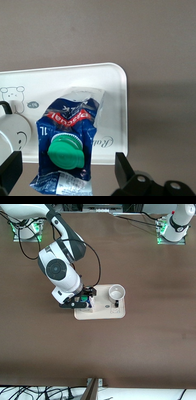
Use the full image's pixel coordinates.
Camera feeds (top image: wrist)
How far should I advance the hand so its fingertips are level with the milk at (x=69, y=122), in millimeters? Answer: Around 6 millimeters.
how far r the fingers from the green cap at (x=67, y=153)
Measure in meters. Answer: Around 0.026 meters.
